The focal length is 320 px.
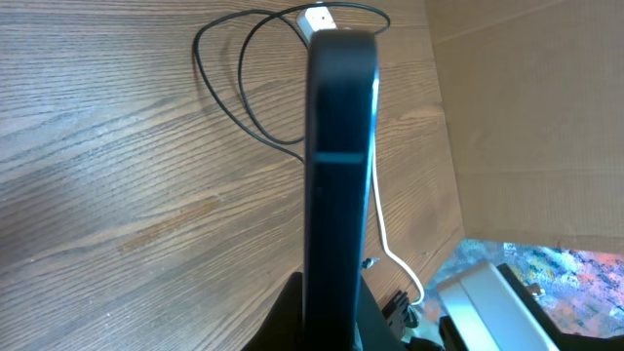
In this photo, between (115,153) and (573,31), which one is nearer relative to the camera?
(115,153)

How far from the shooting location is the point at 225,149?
42.5 centimetres

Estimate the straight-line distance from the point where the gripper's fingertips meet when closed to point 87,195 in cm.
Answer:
31.5

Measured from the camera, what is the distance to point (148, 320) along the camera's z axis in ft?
1.146

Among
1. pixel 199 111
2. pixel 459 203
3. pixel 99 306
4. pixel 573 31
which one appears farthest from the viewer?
pixel 459 203

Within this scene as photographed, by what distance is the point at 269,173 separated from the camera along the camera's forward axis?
1.550 feet

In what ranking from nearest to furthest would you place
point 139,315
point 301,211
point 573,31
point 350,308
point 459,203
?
1. point 350,308
2. point 139,315
3. point 301,211
4. point 573,31
5. point 459,203

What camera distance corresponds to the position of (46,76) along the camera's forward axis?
297mm

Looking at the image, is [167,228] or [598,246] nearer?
[167,228]

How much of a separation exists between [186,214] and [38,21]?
236 millimetres

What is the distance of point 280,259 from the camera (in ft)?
1.578

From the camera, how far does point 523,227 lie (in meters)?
0.879

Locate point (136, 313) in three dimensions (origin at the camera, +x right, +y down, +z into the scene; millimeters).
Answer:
(-192, 149, 341)

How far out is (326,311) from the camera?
0.201 ft

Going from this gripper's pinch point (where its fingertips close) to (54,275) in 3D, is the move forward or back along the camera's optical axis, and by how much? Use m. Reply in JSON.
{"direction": "forward", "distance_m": 0.199}

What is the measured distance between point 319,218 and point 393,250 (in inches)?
27.09

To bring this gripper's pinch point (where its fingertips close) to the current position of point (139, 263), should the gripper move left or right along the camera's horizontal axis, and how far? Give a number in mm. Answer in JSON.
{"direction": "left", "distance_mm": 189}

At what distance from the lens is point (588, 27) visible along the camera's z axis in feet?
2.208

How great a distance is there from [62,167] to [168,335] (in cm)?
21.6

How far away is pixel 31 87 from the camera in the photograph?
290 millimetres

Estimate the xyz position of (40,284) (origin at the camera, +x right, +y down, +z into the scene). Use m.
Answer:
(-0.249, 0.099, 0.287)

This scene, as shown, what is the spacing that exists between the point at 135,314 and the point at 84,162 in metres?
0.170

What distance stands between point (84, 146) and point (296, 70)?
0.321 m

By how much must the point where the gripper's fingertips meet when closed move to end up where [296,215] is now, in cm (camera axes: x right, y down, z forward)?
(-2.4, 3.0, 41.1)

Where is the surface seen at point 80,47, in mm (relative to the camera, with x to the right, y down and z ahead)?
(-235, -130, 317)

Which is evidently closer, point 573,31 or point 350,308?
point 350,308

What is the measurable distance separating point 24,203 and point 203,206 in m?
0.169
